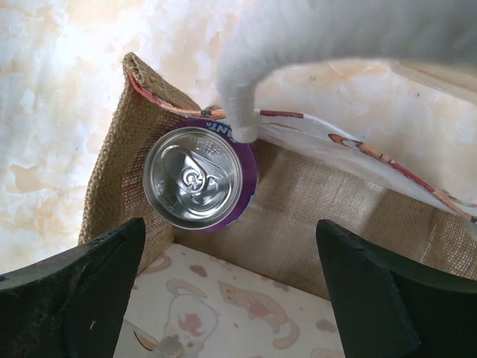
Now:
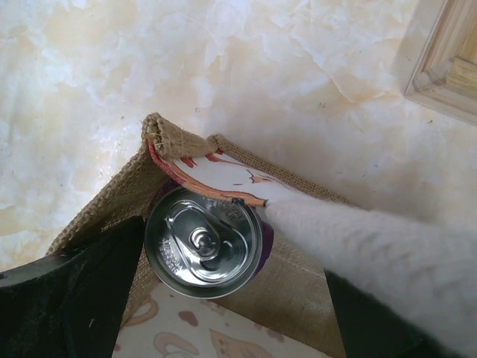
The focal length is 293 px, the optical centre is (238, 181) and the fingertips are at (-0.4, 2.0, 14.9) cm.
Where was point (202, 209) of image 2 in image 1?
[189, 151]
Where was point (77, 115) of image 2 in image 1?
[92, 86]
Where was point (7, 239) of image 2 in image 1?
[30, 195]
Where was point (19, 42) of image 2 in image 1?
[45, 20]
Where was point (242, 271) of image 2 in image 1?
[227, 203]
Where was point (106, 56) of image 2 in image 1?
[118, 32]
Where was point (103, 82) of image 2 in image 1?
[115, 56]
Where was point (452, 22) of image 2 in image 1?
out of view
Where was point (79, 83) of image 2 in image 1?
[94, 57]
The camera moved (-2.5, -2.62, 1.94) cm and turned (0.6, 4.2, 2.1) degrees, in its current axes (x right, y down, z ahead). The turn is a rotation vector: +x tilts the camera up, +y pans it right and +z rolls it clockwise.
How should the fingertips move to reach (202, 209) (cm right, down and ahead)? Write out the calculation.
In image 1: (189, 151)
Lens distortion: small
Corrected for the turn = (189, 151) rotated by (-0.6, -4.2, -2.1) degrees = (166, 156)
Disparity in y = 156 - 209 = -53 px
Pixels from centre = 156 - 181 = -25 px
Depth = (focal length · move down - pixels from centre · move ahead) / disparity = (293 · (-2.62) - (-25) · 1.94) / (-53) = (-767.66 - (-48.5)) / (-53) = -719.16 / (-53) = 13.6 cm
Right of the camera = (x - centre x) · depth / focal length = (202 - 238) · 13.6 / 293 = -1.7 cm
Down from the camera = (y - centre y) · depth / focal length = (209 - 181) · 13.6 / 293 = 1.3 cm
From the fingertips = (right, down, depth) - fingertips = (-1.7, 1.3, 13.6) - (-0.4, 2.0, 14.9) = (-1.3, -0.7, -1.3) cm
Would closing now pinch that exact spot? maybe
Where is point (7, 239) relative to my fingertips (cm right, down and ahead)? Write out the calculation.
In image 1: (30, 195)
Lens distortion: small
Corrected for the turn = (30, 195) rotated by (-0.6, -4.2, -2.1) degrees = (-4, 207)
Disparity in y = 207 - 239 = -32 px
Pixels from centre = 207 - 181 = 26 px
Depth = (focal length · move down - pixels from centre · move ahead) / disparity = (293 · (-2.62) - 26 · 1.94) / (-32) = (-767.66 - 50.44) / (-32) = -818.1 / (-32) = 25.6 cm
Right of the camera ≈ -20.5 cm
Down from the camera ≈ 5.1 cm
From the fingertips = (right, down, depth) - fingertips = (-20.5, 5.1, 25.6) - (-0.4, 2.0, 14.9) = (-20.1, 3.1, 10.7) cm
Would closing now pinch that exact spot? no
